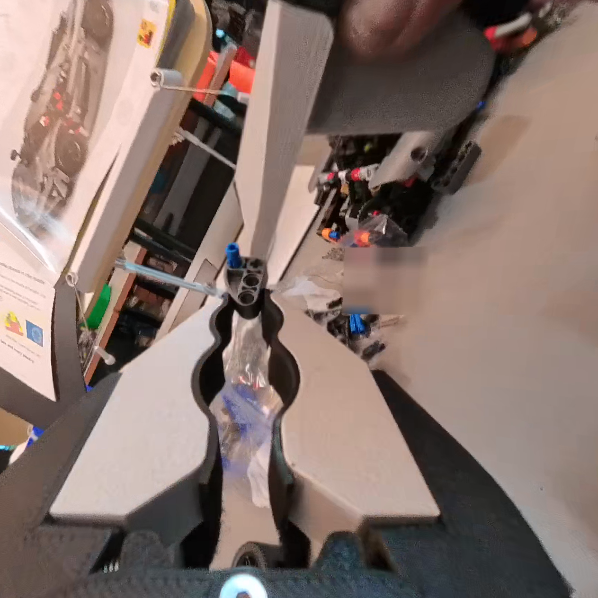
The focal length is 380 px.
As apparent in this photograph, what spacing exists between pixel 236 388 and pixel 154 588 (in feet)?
1.045

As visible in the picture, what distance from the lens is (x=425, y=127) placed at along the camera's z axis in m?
0.114

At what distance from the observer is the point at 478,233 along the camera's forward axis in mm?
234

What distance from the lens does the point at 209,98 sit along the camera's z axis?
1.630m

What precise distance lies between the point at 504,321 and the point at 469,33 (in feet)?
0.434

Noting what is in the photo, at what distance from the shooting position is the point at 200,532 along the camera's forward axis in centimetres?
28.6

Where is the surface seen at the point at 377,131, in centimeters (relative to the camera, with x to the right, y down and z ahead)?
(1.9, -4.4, 11.3)

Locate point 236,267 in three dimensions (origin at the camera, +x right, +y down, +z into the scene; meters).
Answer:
(-0.025, -0.011, 0.140)

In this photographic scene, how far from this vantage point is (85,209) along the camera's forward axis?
33.3cm

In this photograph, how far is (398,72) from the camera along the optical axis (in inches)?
4.24

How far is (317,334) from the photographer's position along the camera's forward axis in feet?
0.359

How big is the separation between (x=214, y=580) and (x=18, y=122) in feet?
1.489

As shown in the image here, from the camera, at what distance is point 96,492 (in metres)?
0.059

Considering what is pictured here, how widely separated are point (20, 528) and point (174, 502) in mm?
24

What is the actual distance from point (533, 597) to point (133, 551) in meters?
0.057

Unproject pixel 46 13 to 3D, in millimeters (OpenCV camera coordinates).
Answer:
(-237, -260, 348)

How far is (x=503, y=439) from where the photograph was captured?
17.5 centimetres
